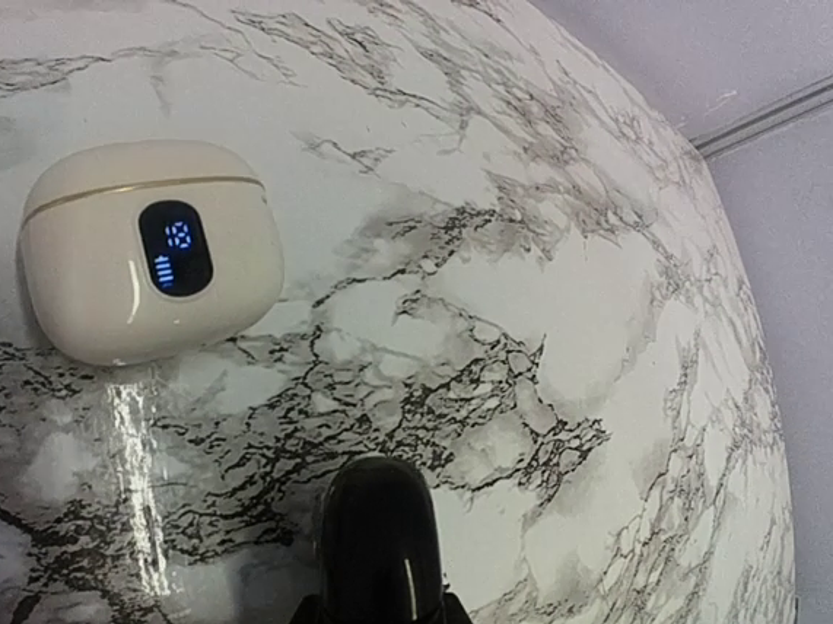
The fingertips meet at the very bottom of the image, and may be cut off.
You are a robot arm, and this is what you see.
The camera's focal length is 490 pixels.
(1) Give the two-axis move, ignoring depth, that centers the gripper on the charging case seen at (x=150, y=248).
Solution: 41 mm left and 72 mm up
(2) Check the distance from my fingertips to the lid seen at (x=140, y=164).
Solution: about 102 mm
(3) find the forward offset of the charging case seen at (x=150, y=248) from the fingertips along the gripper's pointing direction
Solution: about 18 mm
